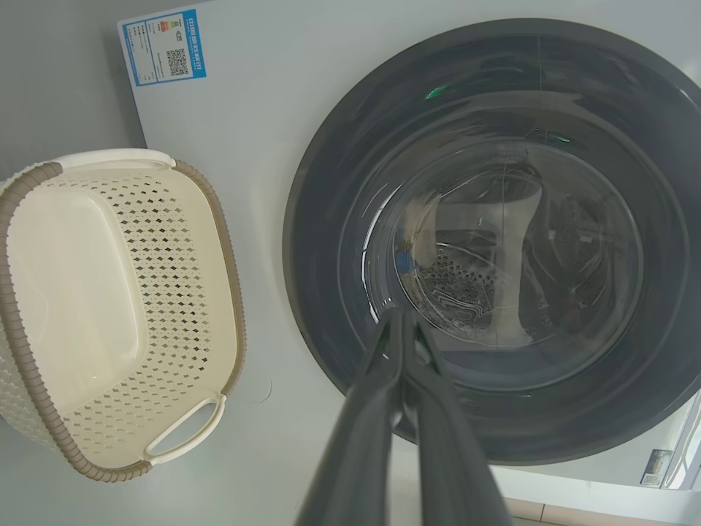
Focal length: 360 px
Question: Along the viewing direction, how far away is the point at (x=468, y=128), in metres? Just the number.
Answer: 0.304

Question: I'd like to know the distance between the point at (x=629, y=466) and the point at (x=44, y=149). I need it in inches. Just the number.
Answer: 27.7

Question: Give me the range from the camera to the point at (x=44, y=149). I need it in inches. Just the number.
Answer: 14.3

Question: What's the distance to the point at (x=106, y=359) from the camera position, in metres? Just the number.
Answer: 0.428

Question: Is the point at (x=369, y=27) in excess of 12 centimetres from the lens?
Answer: Yes.

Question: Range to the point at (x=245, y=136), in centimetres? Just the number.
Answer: 38.4

